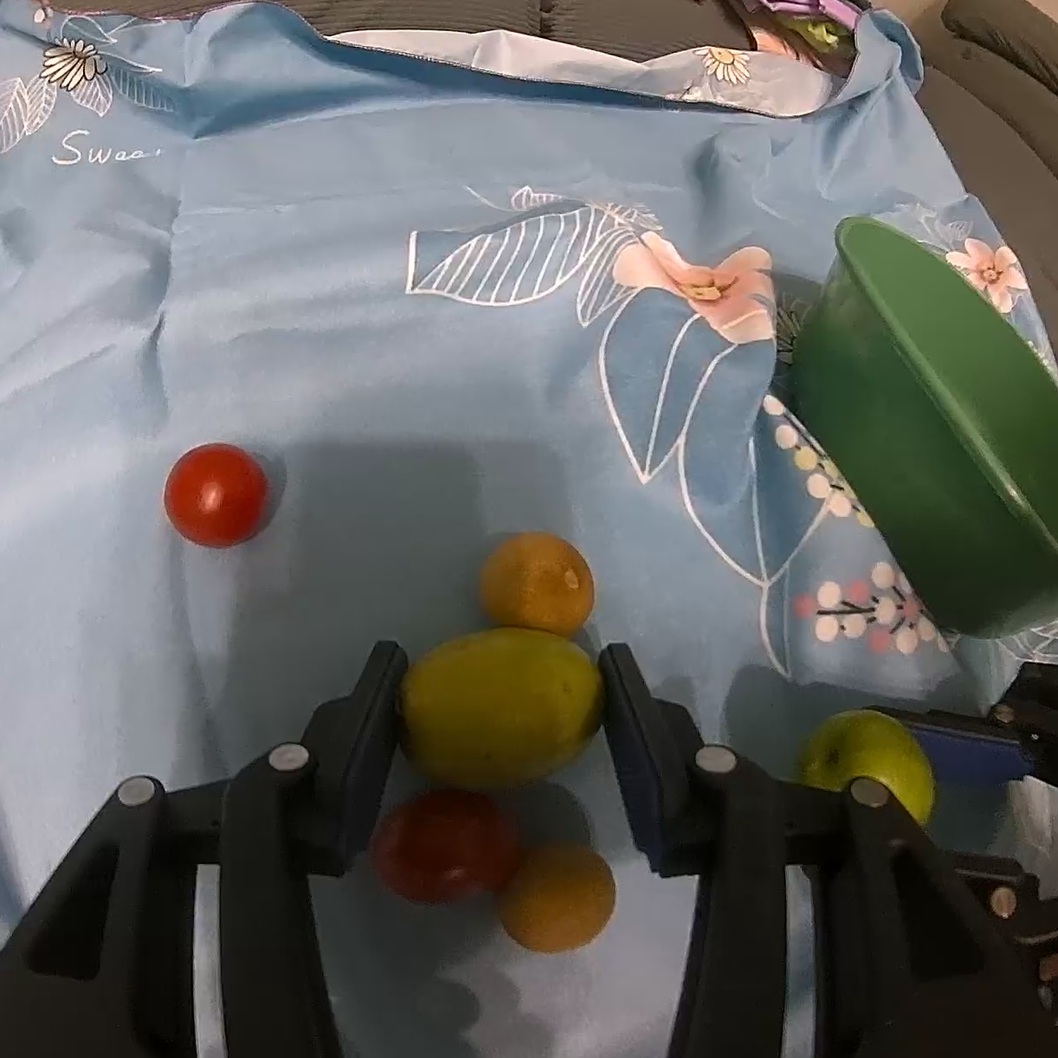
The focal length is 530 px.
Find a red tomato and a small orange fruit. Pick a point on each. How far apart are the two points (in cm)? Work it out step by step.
Red tomato: at (216, 487), depth ~ 11.5 cm
Small orange fruit: at (533, 581), depth ~ 11.9 cm
Offset in the image plane ~ 8.0 cm
Depth offset = 11.9 - 11.5 = 0.4 cm
Total distance = sqrt(offset in the image plane**2 + depth offset**2) = sqrt(8.0**2 + 0.4**2) = 8.0 cm
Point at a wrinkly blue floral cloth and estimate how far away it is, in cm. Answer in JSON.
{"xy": [475, 307], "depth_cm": 17.1}
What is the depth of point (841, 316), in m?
0.146
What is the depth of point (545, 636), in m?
0.107
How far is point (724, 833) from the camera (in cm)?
6.0
